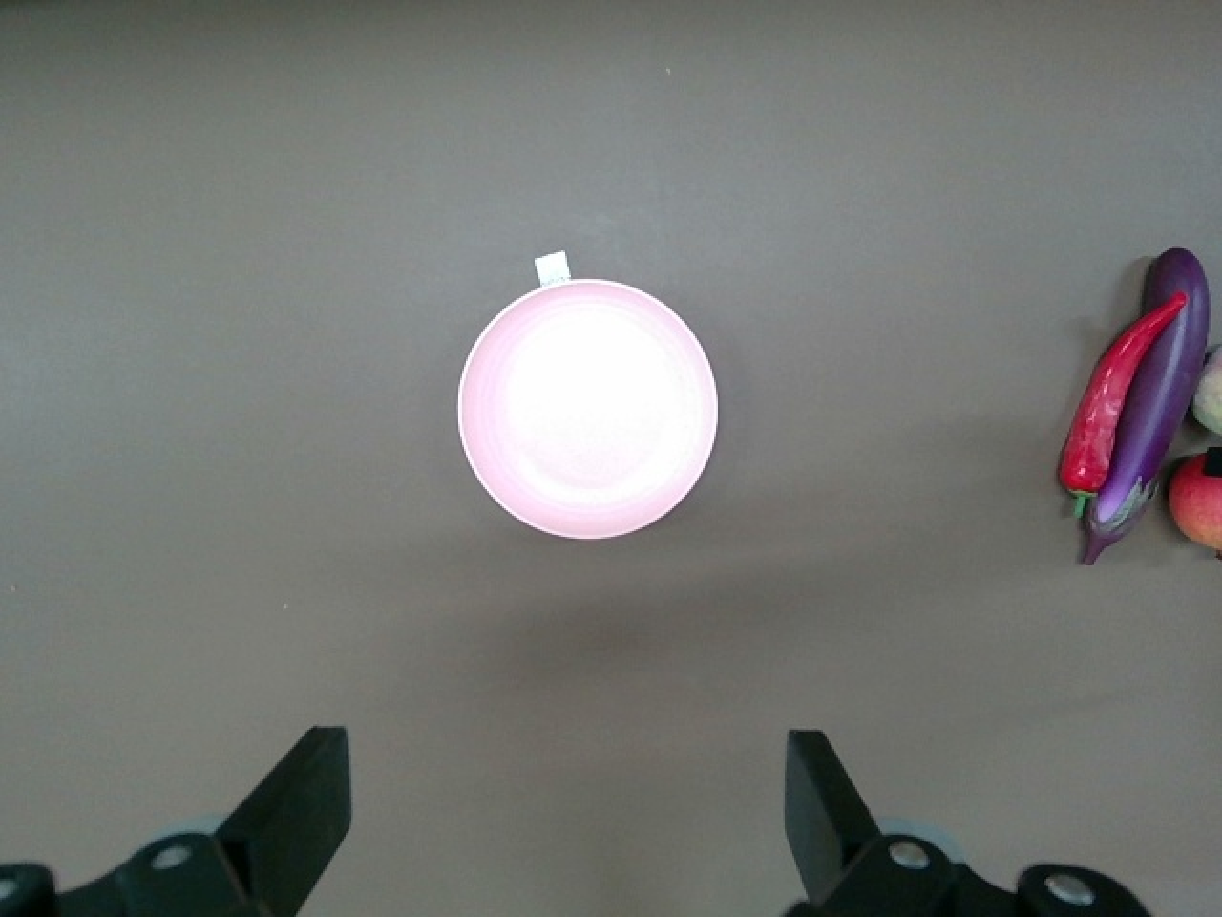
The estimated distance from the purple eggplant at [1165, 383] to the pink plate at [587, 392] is 43.5 cm.
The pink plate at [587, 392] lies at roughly 58.3 cm from the camera.
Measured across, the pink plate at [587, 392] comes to 19.8 cm.
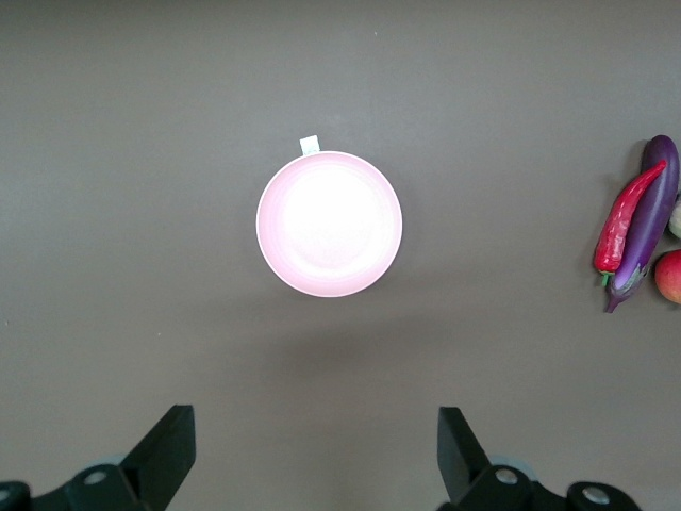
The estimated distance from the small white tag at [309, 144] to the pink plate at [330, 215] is 10.2 cm.
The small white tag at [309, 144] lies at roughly 56.8 cm from the camera.
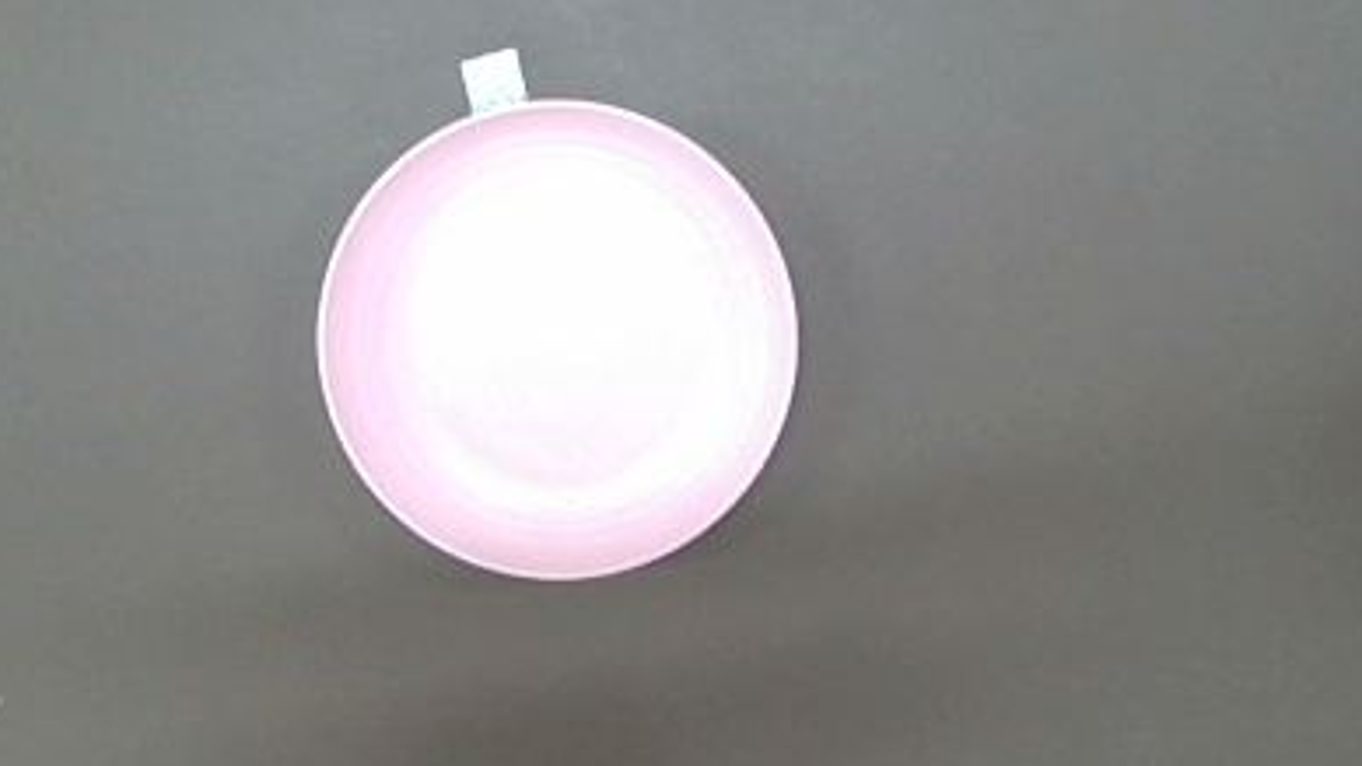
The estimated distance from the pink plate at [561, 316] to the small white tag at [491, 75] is 10.5 cm.
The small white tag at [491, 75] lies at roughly 56.9 cm from the camera.
